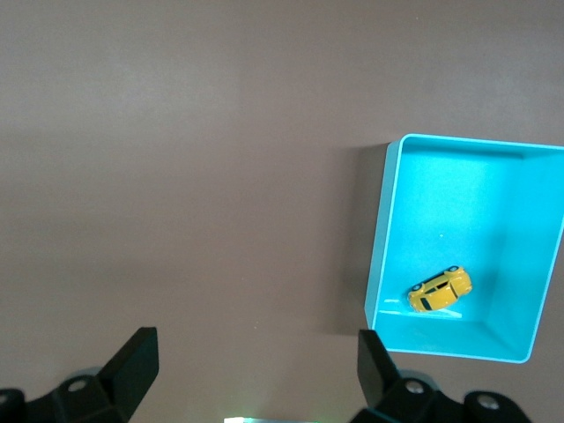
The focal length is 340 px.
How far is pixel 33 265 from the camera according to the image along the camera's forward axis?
611mm

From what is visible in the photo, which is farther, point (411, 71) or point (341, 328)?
point (341, 328)

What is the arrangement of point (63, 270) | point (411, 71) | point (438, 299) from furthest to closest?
point (63, 270) → point (438, 299) → point (411, 71)

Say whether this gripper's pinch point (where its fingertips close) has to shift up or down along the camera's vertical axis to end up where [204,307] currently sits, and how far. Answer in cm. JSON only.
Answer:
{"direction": "down", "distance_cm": 11.1}

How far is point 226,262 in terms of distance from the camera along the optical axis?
598 millimetres

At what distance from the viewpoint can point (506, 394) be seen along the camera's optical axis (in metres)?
0.632

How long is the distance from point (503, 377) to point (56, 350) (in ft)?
2.763

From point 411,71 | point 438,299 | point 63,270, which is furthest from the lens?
point 63,270

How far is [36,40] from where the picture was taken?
0.532 m

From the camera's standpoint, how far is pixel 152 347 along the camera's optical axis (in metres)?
0.145

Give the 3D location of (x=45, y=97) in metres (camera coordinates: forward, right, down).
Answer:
(0.550, -0.388, -0.188)

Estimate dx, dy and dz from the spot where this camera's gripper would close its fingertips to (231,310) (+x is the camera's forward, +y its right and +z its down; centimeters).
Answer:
(45.2, -8.4, 11.7)

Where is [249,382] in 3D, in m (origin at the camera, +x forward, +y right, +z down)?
(0.645, -0.065, 0.322)

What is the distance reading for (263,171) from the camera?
563mm

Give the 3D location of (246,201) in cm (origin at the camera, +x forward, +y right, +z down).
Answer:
(57.4, -6.3, -1.9)

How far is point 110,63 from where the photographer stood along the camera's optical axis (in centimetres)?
53.6

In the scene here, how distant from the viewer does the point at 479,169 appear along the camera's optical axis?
55.2 centimetres

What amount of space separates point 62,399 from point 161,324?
57.2 centimetres

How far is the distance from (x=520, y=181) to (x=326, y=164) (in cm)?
31.6

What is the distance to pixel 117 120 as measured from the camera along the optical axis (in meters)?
0.553

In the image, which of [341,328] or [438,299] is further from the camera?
[341,328]

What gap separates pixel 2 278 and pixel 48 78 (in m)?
0.369

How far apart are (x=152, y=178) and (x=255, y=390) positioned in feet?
1.439

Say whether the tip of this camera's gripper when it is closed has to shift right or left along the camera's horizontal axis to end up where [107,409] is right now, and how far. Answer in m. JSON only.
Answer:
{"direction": "left", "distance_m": 0.037}

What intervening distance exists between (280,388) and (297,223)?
324 mm

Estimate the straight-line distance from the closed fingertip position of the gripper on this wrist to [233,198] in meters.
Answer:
0.425

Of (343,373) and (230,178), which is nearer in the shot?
(230,178)
